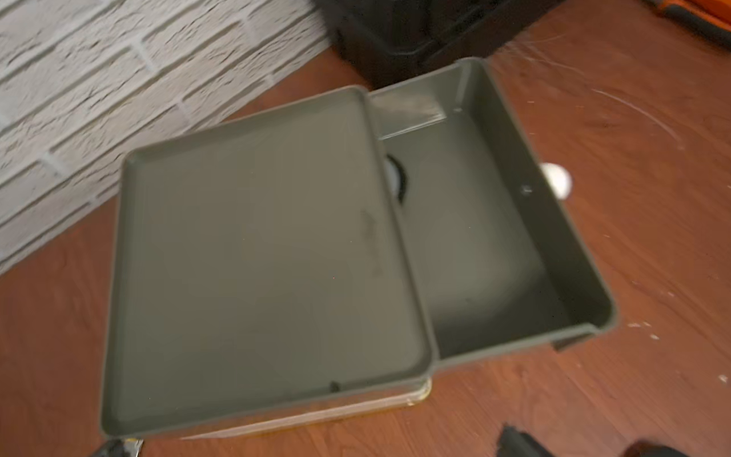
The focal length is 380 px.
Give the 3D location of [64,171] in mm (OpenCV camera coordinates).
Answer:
(-418, -73, 485)

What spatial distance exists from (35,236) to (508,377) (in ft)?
2.151

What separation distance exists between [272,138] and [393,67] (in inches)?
10.01

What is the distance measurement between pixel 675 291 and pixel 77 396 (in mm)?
676

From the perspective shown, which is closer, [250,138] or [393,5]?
[250,138]

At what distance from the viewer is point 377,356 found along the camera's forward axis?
0.211 metres

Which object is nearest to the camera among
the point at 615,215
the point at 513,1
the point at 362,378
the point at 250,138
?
the point at 362,378

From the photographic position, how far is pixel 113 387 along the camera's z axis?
8.39 inches

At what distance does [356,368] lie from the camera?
0.209 meters

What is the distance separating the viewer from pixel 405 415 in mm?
397

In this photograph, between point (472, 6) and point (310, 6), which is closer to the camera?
point (472, 6)

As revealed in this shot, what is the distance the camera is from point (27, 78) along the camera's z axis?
0.393m

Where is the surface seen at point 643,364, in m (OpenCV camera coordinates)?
(0.260, 0.121, 0.399)

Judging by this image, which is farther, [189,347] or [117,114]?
[117,114]

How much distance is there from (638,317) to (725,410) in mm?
90

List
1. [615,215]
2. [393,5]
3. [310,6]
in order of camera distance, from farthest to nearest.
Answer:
1. [310,6]
2. [615,215]
3. [393,5]

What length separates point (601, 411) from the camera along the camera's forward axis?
1.265 ft

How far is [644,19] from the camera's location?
558mm

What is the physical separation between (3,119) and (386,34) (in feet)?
1.495

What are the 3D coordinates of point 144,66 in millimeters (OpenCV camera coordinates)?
(-289, -196, 468)

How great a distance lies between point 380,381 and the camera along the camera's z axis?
0.675 ft

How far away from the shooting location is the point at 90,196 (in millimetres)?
534

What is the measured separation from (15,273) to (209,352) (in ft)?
1.723
